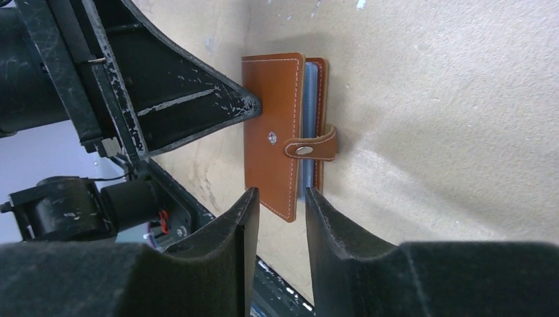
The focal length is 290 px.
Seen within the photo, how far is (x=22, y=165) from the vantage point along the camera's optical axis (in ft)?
1.709

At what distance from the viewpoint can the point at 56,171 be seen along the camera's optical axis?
0.560 m

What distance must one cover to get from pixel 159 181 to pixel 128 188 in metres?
0.039

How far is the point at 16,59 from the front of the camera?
0.124 m

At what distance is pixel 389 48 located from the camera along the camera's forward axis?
0.153m

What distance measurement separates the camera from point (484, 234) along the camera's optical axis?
0.143m

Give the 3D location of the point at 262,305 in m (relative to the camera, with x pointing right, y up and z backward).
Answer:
(-0.024, -0.147, -0.295)

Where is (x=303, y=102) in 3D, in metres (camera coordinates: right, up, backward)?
(0.012, 0.038, -0.181)

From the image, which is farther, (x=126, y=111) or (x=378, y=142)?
(x=378, y=142)

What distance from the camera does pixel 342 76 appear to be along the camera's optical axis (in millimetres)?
176

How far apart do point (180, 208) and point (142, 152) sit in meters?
0.226

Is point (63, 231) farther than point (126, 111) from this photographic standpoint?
Yes

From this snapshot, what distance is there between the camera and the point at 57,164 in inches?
21.96

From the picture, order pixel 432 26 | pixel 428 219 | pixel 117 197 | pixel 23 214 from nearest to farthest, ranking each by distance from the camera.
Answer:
pixel 432 26 < pixel 428 219 < pixel 23 214 < pixel 117 197

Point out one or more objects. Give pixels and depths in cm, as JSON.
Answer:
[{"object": "metal stud", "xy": [271, 137], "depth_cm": 18.9}]

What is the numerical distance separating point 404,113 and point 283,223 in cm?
13.8

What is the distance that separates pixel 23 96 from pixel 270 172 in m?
0.135

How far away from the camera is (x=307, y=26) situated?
0.184 meters
